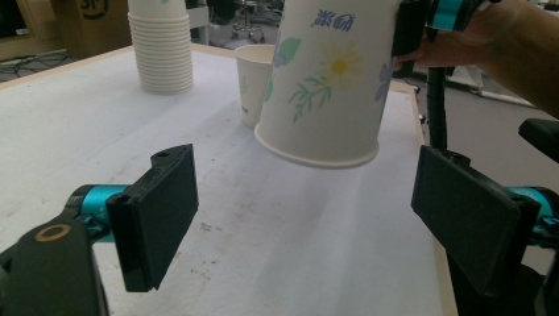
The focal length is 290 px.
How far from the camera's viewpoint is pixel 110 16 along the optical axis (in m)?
2.158

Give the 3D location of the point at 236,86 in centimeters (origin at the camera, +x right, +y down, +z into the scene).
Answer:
(-6.6, -11.0, 43.9)

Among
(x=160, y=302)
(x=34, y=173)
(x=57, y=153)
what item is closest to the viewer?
(x=160, y=302)

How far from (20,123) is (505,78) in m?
0.479

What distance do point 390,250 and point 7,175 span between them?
1.019 ft

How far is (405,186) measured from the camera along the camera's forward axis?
0.274 metres

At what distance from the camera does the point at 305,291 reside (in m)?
0.176

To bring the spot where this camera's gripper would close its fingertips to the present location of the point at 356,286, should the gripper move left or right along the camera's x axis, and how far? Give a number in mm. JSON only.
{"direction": "right", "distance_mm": 40}

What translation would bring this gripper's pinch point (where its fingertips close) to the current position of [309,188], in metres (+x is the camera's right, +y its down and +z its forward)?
(0.017, 0.020, 0.142)

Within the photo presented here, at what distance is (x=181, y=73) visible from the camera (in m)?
0.382

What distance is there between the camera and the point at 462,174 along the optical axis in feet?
0.226

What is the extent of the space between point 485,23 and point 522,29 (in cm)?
3.8

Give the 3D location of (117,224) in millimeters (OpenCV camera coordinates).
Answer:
(-38, 16, 67)

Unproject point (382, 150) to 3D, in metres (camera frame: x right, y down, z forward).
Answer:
(0.118, -0.008, 0.326)

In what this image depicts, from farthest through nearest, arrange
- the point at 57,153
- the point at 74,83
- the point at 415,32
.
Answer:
the point at 74,83 → the point at 57,153 → the point at 415,32

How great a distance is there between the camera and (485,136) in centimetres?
171.9

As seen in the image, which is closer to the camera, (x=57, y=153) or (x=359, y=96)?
(x=359, y=96)

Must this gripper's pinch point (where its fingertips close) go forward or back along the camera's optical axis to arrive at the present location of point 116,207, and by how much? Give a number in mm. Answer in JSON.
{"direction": "back", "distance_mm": 47}

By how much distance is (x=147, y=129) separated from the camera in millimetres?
312

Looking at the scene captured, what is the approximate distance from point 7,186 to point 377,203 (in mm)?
302

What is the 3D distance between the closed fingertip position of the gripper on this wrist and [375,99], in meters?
0.048

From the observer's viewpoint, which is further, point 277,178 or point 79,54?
point 79,54

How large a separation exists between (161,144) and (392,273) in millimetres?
238

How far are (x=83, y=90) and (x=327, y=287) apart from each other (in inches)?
15.42

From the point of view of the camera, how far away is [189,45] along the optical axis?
1.254ft

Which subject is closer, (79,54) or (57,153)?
(57,153)

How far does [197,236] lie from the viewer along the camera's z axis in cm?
20.2
